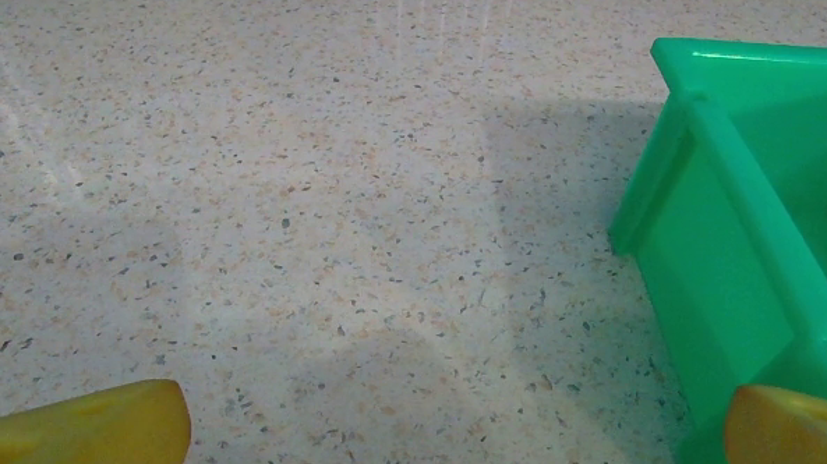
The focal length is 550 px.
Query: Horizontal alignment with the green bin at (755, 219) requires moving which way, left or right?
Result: right
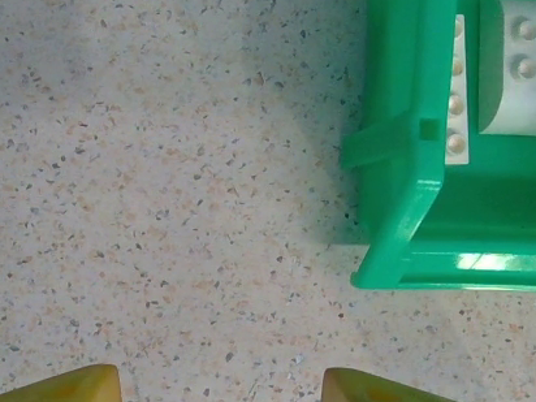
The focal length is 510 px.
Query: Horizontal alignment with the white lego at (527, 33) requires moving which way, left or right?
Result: right
